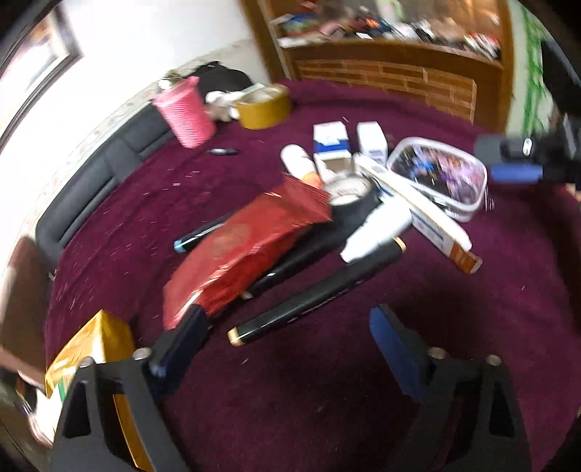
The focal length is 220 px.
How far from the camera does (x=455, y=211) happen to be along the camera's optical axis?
0.152 meters

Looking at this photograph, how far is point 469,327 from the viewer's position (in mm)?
114

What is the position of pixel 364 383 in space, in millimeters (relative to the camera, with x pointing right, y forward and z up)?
(49, 120, -91)

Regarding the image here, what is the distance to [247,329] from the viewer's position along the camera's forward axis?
15.0cm

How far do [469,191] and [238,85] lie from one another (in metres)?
1.508

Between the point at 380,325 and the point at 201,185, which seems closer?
the point at 380,325

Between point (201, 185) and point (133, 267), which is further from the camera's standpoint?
point (201, 185)

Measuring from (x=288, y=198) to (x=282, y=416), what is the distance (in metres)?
0.169

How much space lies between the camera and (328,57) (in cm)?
81.5

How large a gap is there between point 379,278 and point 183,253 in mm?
203

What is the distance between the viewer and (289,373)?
0.450ft

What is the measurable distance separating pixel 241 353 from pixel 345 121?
0.342 metres

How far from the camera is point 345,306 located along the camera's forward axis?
0.508ft

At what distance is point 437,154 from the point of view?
175mm

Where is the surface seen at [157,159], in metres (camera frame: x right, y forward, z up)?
(-0.326, 0.452, 0.208)

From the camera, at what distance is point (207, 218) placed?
0.257 m

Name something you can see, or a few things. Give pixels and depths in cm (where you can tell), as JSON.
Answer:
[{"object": "red foil pouch", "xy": [247, 254], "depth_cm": 15.6}, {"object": "gold box", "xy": [90, 348]}, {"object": "white tube", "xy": [377, 232], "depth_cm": 16.0}]
